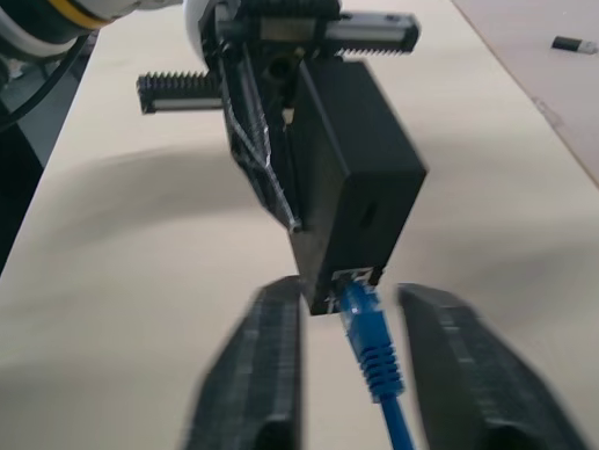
Work out how far the spot at <391, 382> is from the camera's viewpoint.
a. 0.068 m
b. 0.030 m
c. 0.045 m
d. 0.103 m

d.

Looking at this photo, what's the depth of the spot at <570, 46>?
a. 0.426 m
b. 0.236 m

a.

What is the distance between the camera and the spot at <512, 82>?
a. 0.839 m
b. 0.402 m

b.

